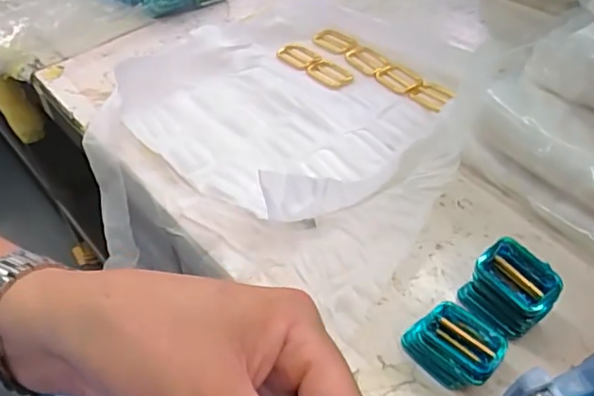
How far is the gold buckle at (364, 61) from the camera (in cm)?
55.8
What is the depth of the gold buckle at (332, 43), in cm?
58.3
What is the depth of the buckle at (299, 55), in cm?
57.1
